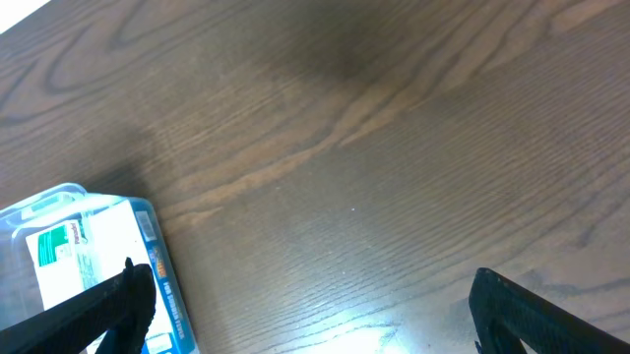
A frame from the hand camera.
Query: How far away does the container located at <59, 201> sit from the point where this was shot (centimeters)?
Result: Approximately 30.7 centimeters.
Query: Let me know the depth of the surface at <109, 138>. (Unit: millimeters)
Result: Approximately 376 millimeters.
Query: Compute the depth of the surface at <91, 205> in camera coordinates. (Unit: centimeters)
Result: Approximately 32.0 centimeters.
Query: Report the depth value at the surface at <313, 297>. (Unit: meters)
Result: Approximately 0.319 meters.
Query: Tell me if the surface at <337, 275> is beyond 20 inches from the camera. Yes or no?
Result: No.
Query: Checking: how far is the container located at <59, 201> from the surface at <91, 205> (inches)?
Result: Approximately 1.0 inches.
